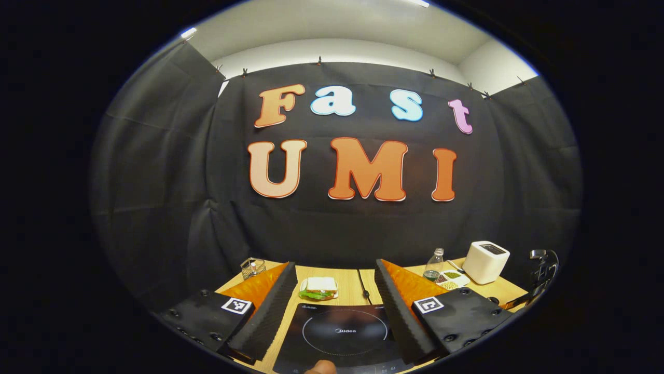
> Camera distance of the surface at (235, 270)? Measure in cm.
Looks like 79.7 centimetres.
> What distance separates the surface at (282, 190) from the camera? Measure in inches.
It's about 31.5 inches away.
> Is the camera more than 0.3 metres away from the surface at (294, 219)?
yes
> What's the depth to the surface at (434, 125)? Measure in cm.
Depth: 74.6 centimetres.
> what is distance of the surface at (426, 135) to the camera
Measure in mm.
The camera is 749 millimetres from the surface at (426, 135).
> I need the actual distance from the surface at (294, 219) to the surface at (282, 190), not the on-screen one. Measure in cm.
I'd say 17.3 centimetres.
